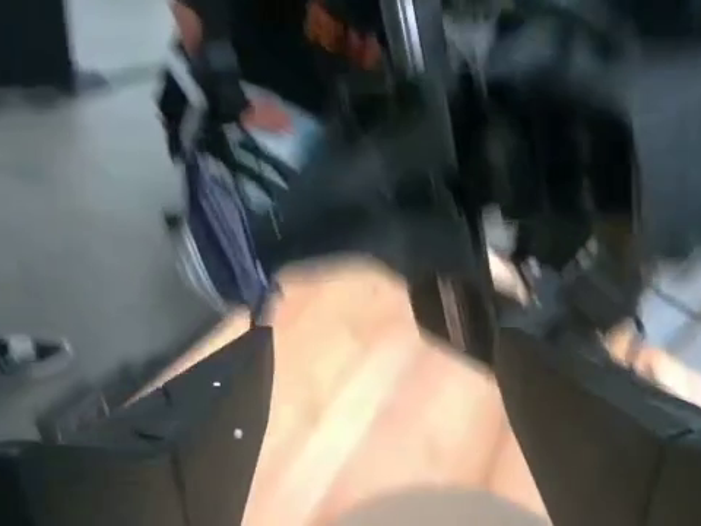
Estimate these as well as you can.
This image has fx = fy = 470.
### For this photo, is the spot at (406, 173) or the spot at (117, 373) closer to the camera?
the spot at (406, 173)

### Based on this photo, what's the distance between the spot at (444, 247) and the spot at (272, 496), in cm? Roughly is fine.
approx. 35 cm

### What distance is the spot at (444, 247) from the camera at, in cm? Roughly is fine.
approx. 16 cm

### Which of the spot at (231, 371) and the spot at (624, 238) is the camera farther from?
the spot at (624, 238)

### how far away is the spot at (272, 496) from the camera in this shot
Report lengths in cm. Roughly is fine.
approx. 42 cm

